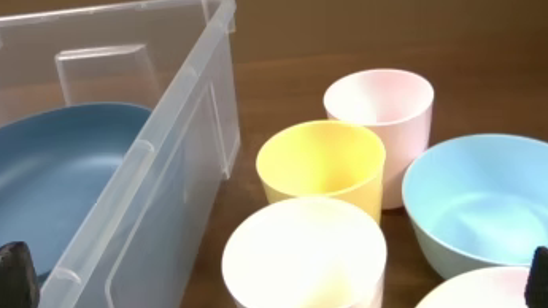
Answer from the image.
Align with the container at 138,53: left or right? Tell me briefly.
Hmm, left.
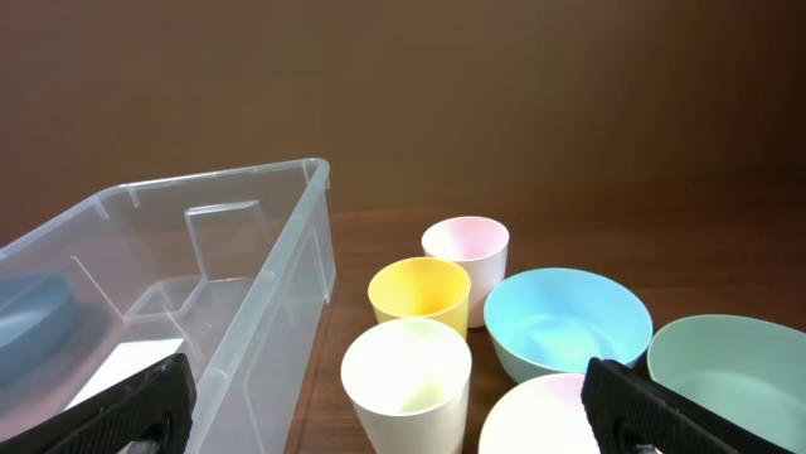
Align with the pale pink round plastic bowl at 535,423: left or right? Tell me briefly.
Hmm, right.
